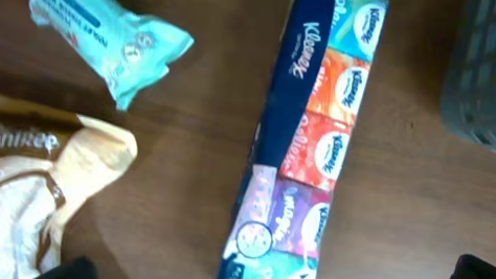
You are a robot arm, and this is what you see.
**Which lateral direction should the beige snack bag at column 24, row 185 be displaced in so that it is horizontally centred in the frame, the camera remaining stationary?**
Right.

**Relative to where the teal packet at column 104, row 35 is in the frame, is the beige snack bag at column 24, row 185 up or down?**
Down.

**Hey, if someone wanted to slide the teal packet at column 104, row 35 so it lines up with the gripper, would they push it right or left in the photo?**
Right.

